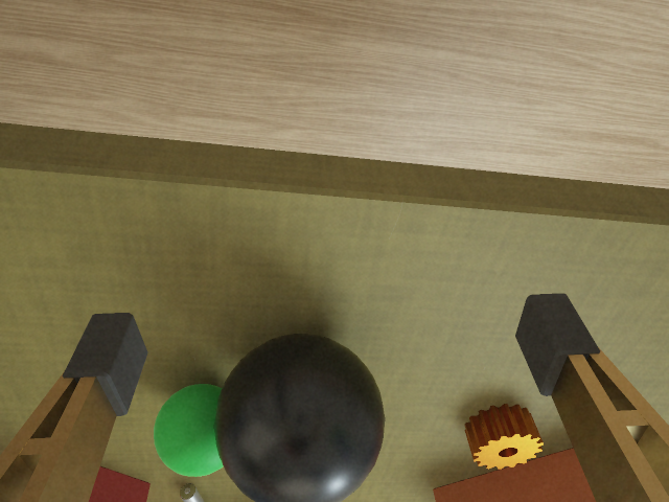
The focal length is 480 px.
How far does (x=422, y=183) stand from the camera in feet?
0.643

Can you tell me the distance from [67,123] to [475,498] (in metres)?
0.983

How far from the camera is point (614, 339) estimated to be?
9.90 inches

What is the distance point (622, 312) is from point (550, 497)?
0.148m

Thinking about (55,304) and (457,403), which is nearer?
(55,304)

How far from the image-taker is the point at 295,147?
103.0 cm

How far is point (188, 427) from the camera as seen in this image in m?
0.219

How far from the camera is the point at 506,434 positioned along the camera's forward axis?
0.892ft

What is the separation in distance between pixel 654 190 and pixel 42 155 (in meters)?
0.256

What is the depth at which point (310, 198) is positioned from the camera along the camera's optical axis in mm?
182

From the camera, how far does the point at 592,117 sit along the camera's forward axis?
1.034 m

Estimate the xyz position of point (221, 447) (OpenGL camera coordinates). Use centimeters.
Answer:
(-4.5, -7.7, -19.1)

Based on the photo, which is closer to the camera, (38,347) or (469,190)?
(469,190)

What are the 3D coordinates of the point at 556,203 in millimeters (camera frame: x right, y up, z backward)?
(92, 20, -200)

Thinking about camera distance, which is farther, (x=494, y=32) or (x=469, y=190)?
(x=494, y=32)

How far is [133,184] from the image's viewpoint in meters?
0.173

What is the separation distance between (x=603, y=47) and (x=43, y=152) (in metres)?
1.052

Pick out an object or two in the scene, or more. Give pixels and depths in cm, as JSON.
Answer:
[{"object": "gear", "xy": [503, 436], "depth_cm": 27.0}, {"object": "ball", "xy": [299, 420], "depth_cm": 17.7}]
